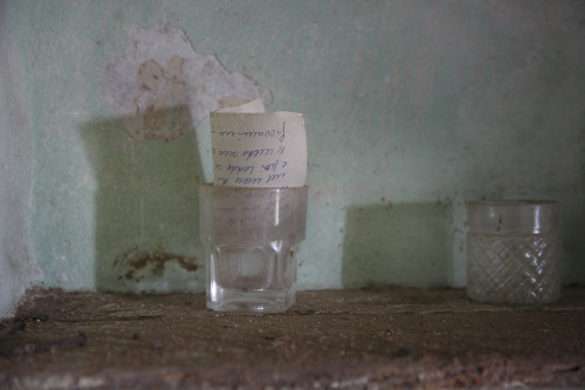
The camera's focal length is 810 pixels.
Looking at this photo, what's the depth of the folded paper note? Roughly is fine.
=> 605mm
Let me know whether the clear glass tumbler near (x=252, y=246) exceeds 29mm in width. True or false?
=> true
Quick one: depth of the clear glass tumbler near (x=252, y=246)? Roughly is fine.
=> 612mm
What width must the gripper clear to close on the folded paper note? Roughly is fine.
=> 72mm
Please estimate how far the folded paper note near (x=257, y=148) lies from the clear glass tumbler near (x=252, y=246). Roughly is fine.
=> 74mm
